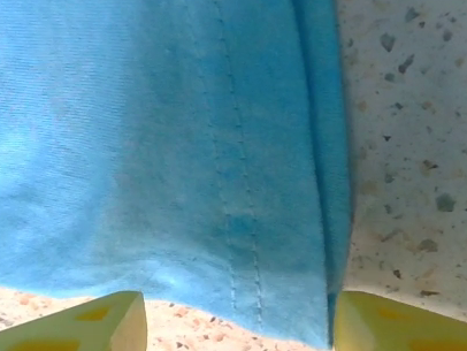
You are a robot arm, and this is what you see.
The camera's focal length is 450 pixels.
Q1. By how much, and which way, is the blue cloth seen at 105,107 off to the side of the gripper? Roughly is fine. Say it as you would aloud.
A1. three centimetres left

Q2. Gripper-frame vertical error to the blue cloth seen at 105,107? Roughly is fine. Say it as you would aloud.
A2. three centimetres up

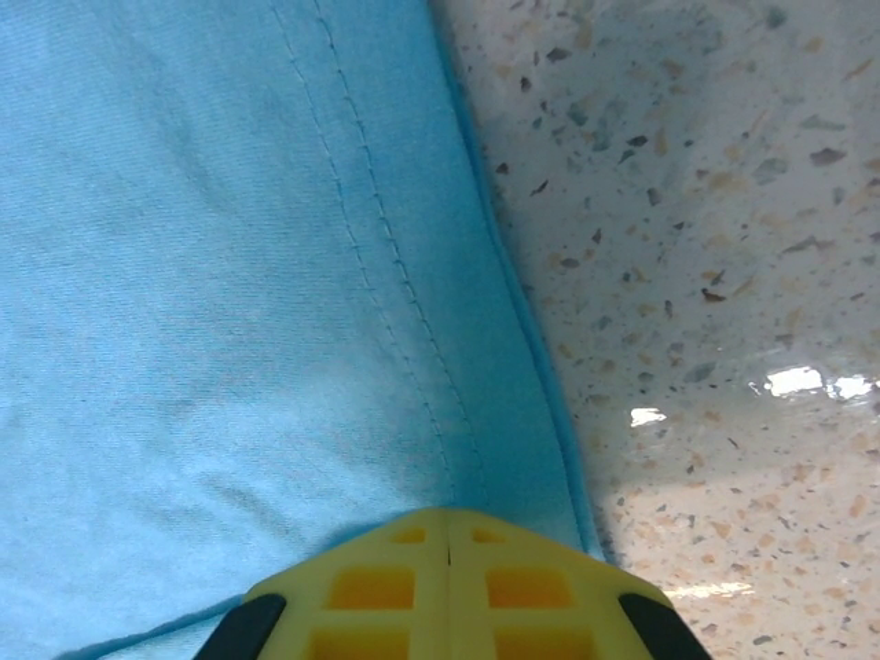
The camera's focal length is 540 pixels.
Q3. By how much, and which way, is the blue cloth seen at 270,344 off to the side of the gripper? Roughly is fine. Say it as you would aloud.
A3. three centimetres left

